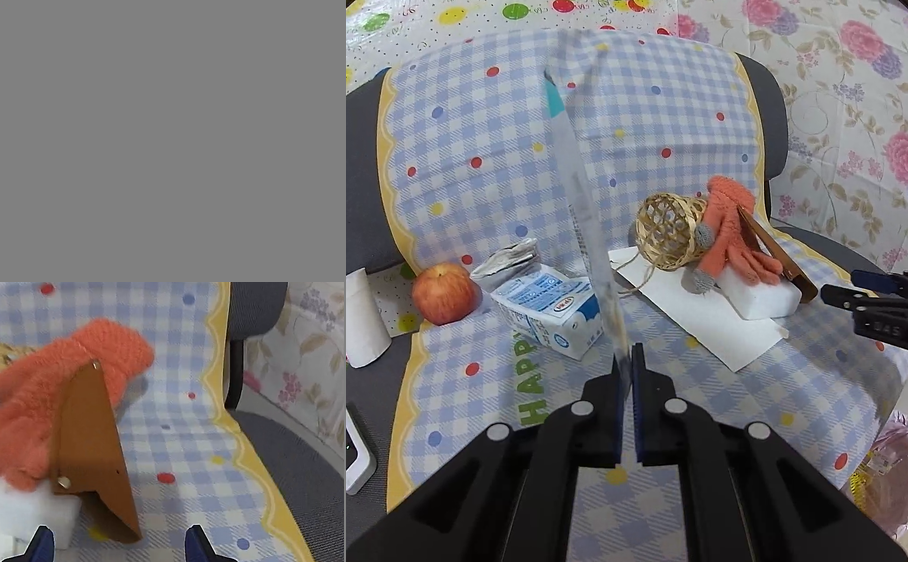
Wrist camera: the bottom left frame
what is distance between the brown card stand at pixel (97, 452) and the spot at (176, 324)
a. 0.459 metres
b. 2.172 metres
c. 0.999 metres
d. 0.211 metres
d. 0.211 metres

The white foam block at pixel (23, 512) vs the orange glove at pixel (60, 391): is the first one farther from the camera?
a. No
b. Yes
a. No

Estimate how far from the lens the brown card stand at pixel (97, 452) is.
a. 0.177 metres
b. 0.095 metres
a. 0.177 metres

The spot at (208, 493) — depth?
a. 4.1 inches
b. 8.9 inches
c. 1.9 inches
b. 8.9 inches

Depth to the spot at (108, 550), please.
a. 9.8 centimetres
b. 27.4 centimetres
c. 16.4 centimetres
c. 16.4 centimetres

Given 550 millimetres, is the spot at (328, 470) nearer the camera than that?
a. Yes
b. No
a. Yes

